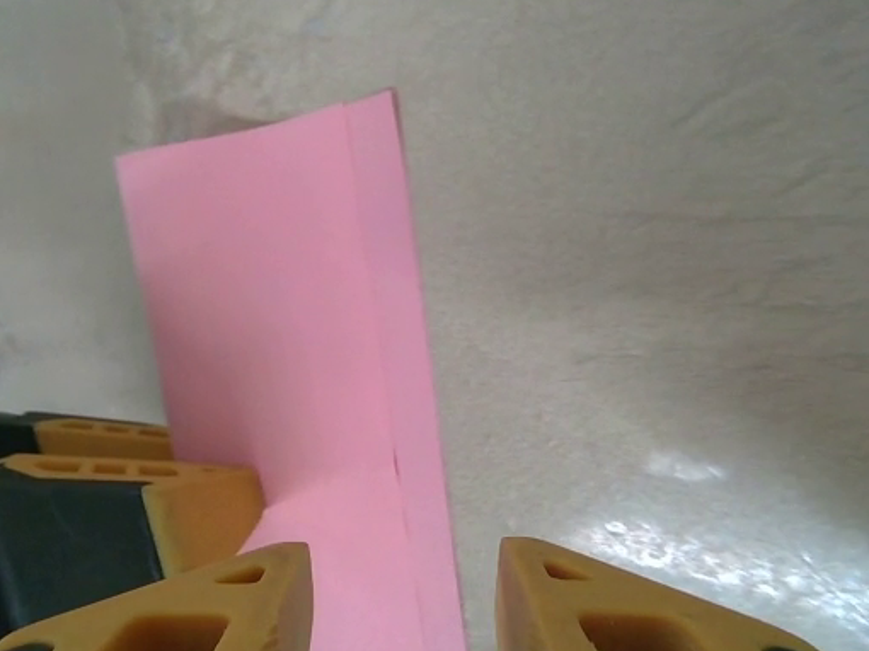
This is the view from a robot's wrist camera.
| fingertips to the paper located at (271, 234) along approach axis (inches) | 3.9 |
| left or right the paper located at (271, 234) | left |
